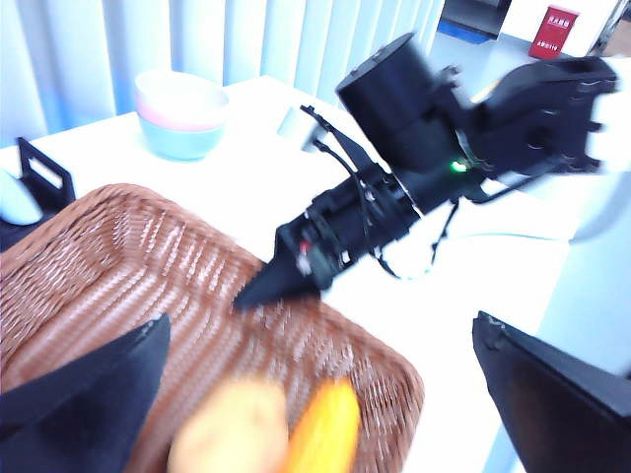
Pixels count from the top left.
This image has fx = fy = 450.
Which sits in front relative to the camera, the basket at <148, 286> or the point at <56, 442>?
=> It's the point at <56, 442>.
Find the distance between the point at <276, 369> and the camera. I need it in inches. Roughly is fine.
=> Close to 16 in.
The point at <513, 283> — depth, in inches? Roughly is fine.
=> It's about 26 in away.
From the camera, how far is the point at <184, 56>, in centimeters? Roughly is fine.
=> It's 92 cm away.
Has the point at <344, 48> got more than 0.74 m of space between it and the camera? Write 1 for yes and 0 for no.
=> 1
